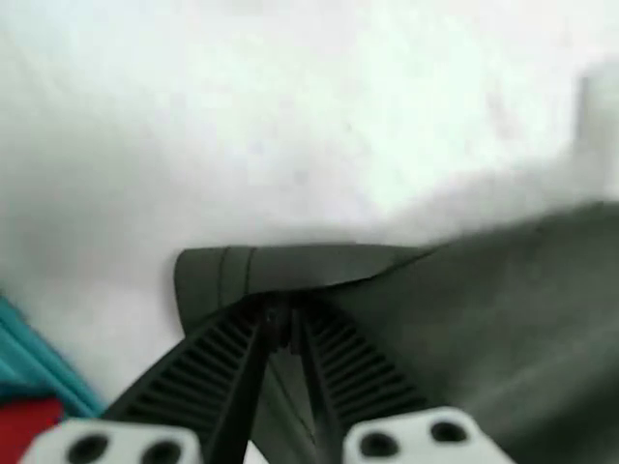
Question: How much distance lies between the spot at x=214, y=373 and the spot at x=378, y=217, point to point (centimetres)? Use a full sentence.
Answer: The spot at x=214, y=373 and the spot at x=378, y=217 are 5.5 cm apart.

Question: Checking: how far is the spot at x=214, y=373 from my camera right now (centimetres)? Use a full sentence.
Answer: The range from the camera to the spot at x=214, y=373 is 9.2 cm.

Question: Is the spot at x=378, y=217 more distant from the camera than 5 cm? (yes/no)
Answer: Yes.

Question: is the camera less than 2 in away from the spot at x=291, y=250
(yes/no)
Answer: No.

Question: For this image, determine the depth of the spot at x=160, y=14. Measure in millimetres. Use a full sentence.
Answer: From where the picture was taken, the spot at x=160, y=14 is about 91 mm away.

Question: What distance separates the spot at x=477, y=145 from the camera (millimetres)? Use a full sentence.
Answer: The spot at x=477, y=145 lies at roughly 106 mm from the camera.

